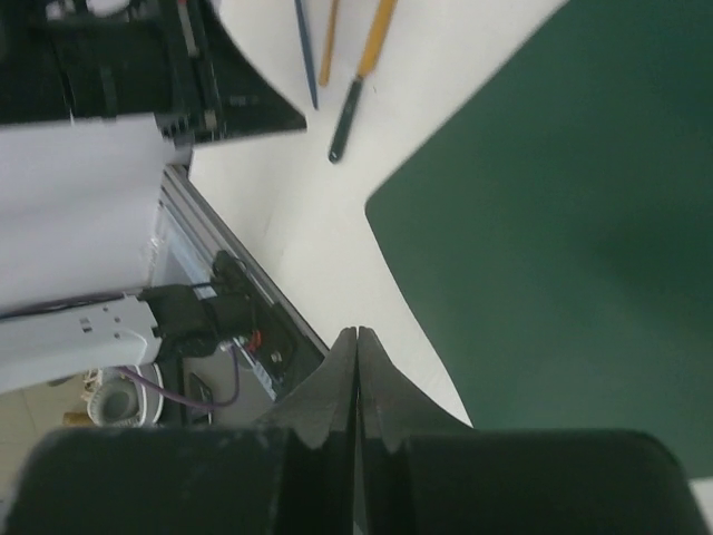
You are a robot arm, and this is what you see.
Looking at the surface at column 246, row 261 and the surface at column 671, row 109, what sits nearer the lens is the surface at column 671, row 109.
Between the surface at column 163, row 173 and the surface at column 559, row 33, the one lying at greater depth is the surface at column 163, row 173.
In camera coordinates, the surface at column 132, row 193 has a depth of 71.8 cm.
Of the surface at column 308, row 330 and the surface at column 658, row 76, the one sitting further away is the surface at column 308, row 330.
